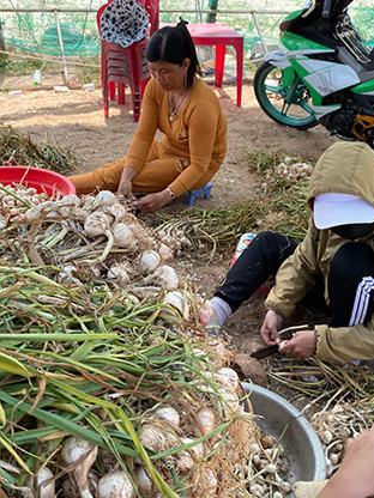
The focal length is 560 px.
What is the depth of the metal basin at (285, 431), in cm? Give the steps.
Edge pixels: (258, 385), (313, 481)
Real size ≈ 36.0 cm
Size in pixels = √((313 - 258)² + (481 - 385)²) = 111 px
Distance = focal length × real size / size in pixels = 560 × 36.0 / 111 = 181.6 cm
